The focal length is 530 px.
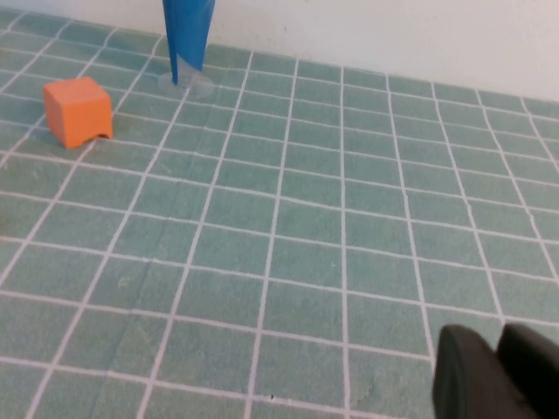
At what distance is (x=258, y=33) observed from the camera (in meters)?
0.471

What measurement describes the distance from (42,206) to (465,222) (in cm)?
25.5

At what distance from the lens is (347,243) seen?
0.308m

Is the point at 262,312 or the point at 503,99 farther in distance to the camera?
the point at 503,99

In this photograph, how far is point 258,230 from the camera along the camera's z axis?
1.004 ft

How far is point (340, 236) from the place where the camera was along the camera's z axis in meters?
0.312

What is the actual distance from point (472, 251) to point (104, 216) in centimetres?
21.6

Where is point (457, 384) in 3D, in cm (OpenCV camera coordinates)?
(3.1, 2.8, 9.0)

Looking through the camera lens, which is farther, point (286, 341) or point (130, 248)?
point (130, 248)

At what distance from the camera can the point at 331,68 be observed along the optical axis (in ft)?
1.557

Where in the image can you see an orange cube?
(79, 110)

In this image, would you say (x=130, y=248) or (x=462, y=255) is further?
(x=462, y=255)

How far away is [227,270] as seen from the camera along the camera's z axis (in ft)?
0.916

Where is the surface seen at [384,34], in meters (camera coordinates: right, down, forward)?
(0.098, -0.158, 0.461)

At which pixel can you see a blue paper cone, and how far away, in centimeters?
(188, 39), 39.5 centimeters

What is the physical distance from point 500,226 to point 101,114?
26.5 cm

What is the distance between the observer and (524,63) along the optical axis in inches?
18.35

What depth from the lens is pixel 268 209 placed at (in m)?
0.320

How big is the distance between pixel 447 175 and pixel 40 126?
0.917 feet
